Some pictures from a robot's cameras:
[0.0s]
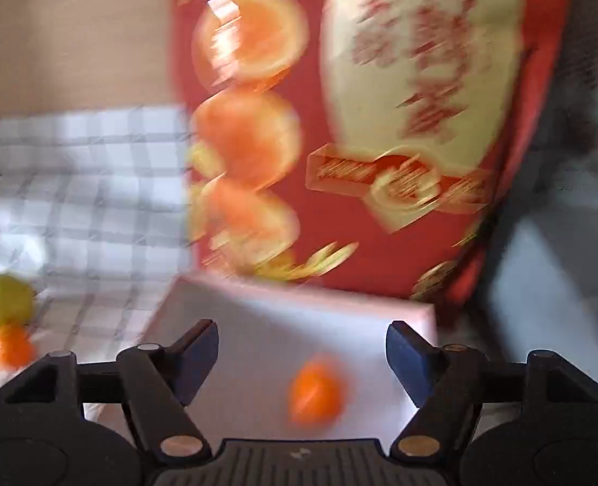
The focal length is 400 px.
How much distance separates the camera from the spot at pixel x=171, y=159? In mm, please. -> 373
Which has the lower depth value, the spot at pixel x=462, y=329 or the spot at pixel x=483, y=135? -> spot at pixel x=483, y=135
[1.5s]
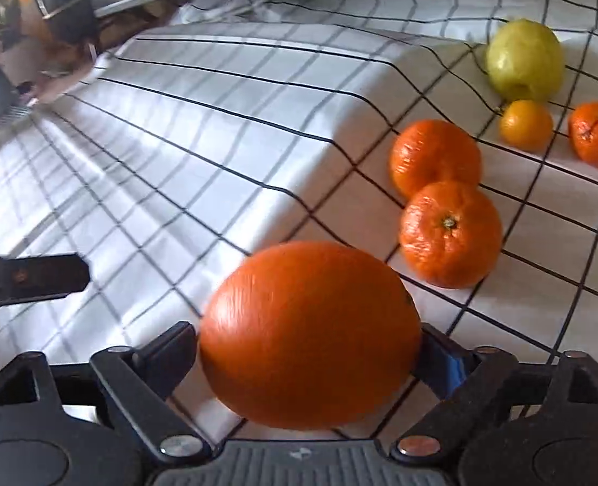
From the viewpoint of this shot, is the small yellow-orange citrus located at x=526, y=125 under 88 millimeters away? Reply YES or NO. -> NO
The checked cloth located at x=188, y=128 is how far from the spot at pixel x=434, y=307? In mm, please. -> 233
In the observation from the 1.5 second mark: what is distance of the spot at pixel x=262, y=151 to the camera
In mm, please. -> 248
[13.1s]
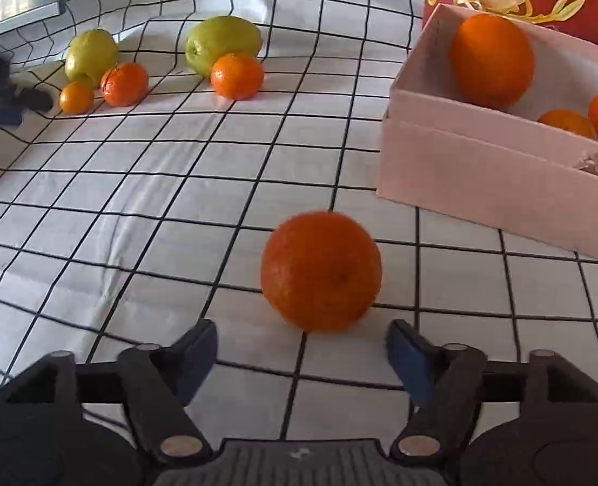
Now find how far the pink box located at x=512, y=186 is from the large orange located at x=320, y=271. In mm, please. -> 120
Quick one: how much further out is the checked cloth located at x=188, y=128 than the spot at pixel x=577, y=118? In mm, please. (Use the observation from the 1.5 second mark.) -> 115
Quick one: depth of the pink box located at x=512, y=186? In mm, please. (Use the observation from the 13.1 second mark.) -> 179
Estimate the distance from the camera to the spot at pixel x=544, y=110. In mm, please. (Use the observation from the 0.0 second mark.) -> 264
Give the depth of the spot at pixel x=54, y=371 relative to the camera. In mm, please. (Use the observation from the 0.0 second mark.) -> 74
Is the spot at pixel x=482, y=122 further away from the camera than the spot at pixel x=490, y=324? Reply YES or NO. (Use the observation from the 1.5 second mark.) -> YES
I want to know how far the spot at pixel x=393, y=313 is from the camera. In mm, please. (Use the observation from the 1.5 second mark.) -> 106
